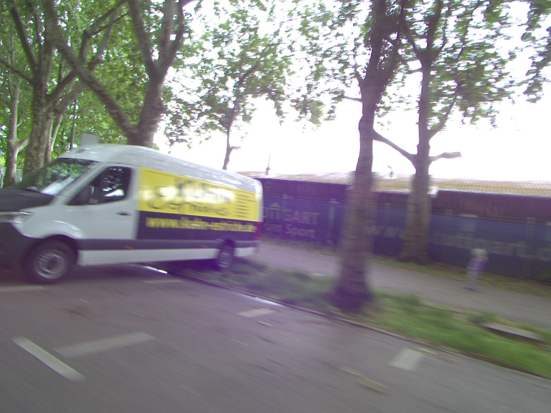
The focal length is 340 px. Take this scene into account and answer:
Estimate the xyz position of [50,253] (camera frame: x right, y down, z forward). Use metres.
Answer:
(-3.61, 0.73, 5.50)

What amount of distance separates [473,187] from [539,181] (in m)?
4.31

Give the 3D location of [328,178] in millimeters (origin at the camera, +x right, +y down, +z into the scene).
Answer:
(3580, -1821, 22784)

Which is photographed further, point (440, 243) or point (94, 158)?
point (440, 243)

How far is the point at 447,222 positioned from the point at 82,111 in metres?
34.0

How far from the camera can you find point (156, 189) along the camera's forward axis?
7.12 m

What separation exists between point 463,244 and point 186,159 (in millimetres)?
10723

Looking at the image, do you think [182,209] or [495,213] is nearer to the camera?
[182,209]

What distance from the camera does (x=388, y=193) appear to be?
17.7 metres

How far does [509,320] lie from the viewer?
675cm

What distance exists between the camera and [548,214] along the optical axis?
15528mm

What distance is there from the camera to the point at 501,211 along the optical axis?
16513 millimetres

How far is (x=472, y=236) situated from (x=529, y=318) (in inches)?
239

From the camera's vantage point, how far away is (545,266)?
1152cm

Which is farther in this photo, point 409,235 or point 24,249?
point 409,235

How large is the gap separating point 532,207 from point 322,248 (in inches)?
405

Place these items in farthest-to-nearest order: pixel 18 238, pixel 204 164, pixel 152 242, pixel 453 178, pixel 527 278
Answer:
pixel 453 178
pixel 527 278
pixel 204 164
pixel 152 242
pixel 18 238

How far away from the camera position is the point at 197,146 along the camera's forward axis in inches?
855

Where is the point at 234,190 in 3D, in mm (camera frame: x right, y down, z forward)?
(-1123, -418, 9317)

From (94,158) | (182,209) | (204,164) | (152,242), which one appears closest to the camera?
(94,158)

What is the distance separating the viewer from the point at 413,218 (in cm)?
1273

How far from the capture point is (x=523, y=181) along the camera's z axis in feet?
63.3

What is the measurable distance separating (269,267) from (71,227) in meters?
5.25
